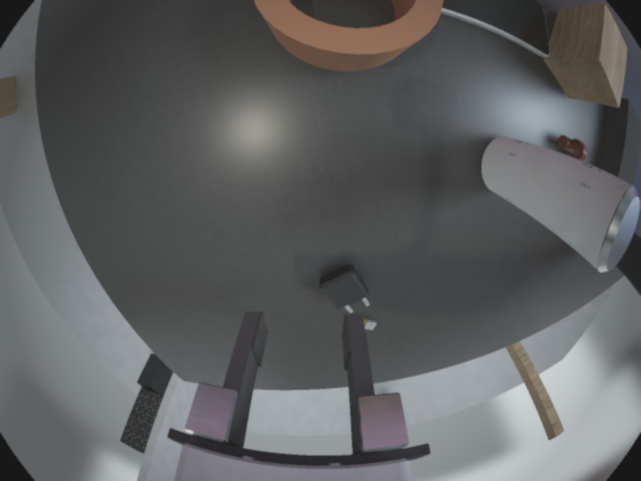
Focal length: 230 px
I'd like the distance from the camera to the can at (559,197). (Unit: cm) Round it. around 8 centimetres
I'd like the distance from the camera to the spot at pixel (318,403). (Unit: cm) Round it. around 213 centimetres
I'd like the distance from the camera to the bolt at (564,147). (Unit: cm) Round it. around 13 centimetres
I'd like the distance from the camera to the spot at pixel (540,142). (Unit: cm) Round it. around 14 centimetres
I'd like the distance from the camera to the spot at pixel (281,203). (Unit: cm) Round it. around 18 centimetres
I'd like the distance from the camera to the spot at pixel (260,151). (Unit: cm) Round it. around 16 centimetres
